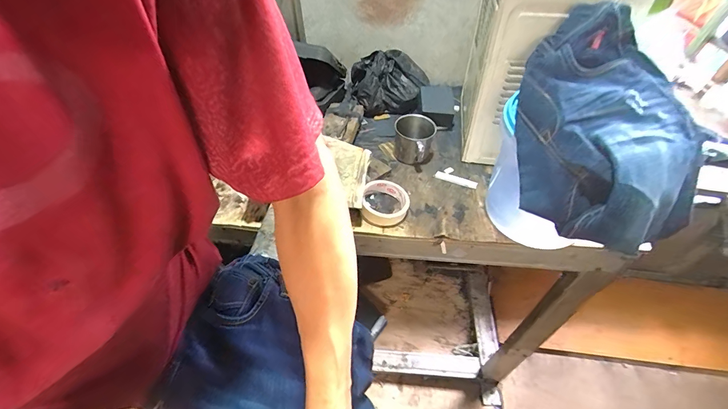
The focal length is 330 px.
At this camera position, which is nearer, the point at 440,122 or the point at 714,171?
the point at 440,122

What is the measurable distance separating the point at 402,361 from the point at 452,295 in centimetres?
35.4

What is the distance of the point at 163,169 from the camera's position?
235mm

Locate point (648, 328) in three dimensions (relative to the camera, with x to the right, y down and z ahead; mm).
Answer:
(1101, 482, 1293)

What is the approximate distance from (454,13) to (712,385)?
1588 millimetres

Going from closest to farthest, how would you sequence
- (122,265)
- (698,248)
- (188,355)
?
(122,265) < (188,355) < (698,248)

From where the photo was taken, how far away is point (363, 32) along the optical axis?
904mm

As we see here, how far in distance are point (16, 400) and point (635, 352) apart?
1690mm

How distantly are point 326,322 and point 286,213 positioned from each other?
0.112 m

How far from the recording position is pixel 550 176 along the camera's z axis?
1.308 feet

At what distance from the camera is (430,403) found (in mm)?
1140

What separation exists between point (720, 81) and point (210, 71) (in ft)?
7.423

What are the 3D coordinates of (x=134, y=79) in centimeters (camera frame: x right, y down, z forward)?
(-12.5, -6.8, 18.1)

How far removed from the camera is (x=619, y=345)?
4.159ft

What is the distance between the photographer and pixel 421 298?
1389mm

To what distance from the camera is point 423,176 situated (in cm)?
69.0

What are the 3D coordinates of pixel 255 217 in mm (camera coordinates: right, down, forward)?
(-201, 24, 620)

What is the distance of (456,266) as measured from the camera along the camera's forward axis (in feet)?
4.781

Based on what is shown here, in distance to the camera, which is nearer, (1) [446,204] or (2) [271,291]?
(2) [271,291]

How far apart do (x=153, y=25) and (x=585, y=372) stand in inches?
61.66

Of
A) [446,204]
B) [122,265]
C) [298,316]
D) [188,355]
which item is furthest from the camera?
[446,204]

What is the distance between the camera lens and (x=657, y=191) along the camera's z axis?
1.219ft

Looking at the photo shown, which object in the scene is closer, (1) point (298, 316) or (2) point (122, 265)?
(2) point (122, 265)
